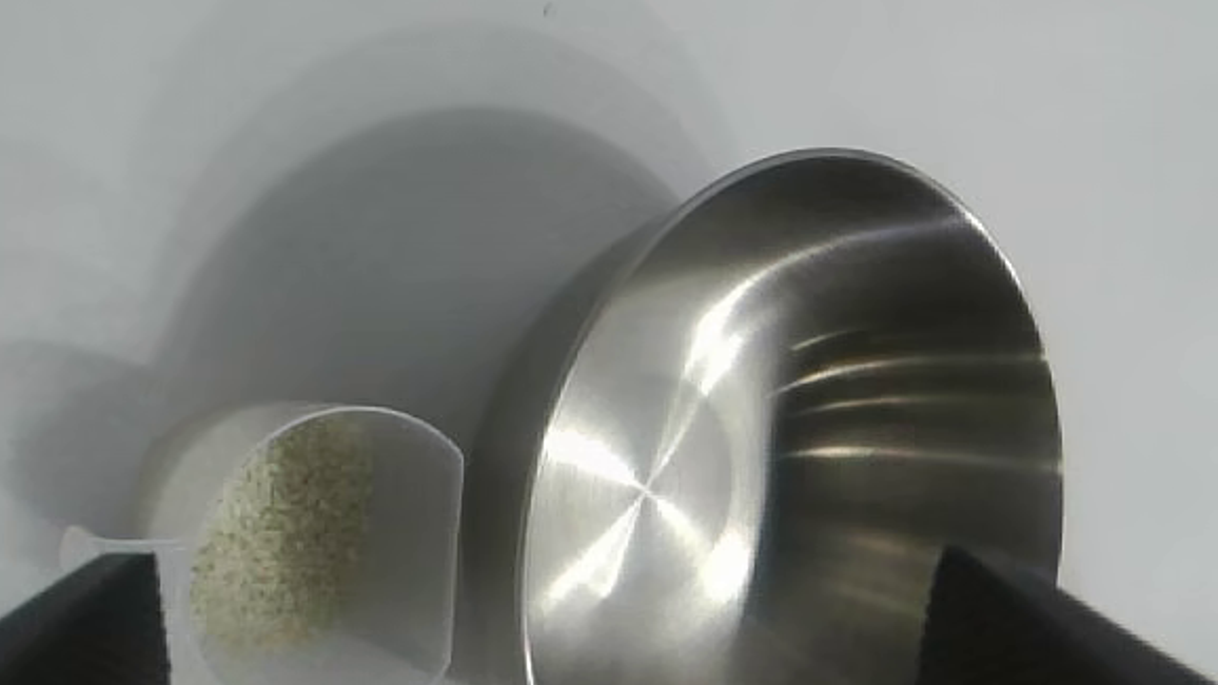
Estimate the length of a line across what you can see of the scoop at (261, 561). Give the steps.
Real size ~ 10.2 cm
Endpoints: (62, 548), (453, 574)
Size in the image = sqrt((453 - 62)**2 + (574 - 548)**2) = 392 px
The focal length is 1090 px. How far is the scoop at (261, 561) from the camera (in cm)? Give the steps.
Depth = focal length * real size / size in the image = 1090 * 10.2 / 392 = 28.4 cm
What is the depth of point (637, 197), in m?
0.395
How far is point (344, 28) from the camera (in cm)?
32.9
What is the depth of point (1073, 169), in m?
0.531
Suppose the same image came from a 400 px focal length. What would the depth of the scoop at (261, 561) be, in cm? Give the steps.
Depth = focal length * real size / size in the image = 400 * 10.2 / 392 = 10.4 cm
